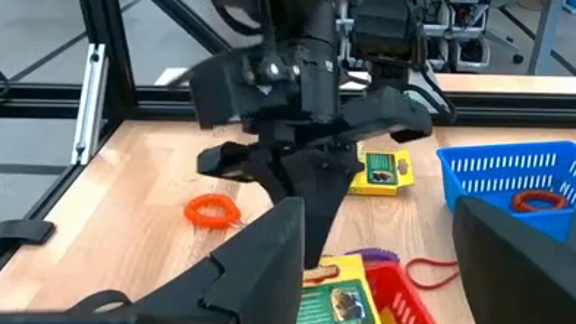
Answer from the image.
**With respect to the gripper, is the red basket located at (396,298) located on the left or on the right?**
Right.

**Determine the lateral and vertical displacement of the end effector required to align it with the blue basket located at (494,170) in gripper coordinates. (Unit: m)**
0.158 m to the right, then 0.154 m down.

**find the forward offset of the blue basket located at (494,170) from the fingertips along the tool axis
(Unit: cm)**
35.4 cm.

